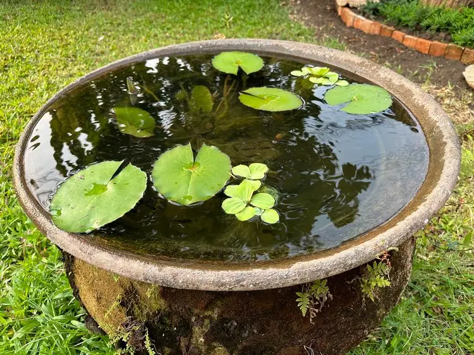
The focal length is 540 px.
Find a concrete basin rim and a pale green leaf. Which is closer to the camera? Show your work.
Concrete basin rim: at (291, 266), depth ≈ 80.8 cm
Pale green leaf: at (97, 196), depth ≈ 93.0 cm
Compare the depths: 80.8 < 93.0
Closer: concrete basin rim
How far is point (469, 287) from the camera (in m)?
1.28
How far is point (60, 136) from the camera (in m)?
1.12
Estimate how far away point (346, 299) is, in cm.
97.8
